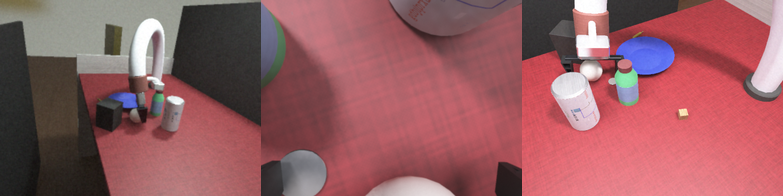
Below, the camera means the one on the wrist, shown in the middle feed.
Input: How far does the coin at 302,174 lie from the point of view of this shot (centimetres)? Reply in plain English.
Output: The coin at 302,174 sits about 12.9 cm away.
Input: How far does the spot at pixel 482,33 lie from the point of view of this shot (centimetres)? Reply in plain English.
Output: The spot at pixel 482,33 sits about 14.5 cm away.
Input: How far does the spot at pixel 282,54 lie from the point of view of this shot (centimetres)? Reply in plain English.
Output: The spot at pixel 282,54 sits about 12.3 cm away.
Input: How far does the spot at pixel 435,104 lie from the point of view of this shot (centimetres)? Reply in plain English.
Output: The spot at pixel 435,104 sits about 14.2 cm away.
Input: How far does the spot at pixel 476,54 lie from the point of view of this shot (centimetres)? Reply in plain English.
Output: The spot at pixel 476,54 sits about 14.5 cm away.
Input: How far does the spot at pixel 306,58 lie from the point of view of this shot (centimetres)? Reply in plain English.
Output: The spot at pixel 306,58 sits about 13.0 cm away.
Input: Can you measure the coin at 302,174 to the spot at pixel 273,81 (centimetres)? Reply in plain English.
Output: Just about 4.9 cm.
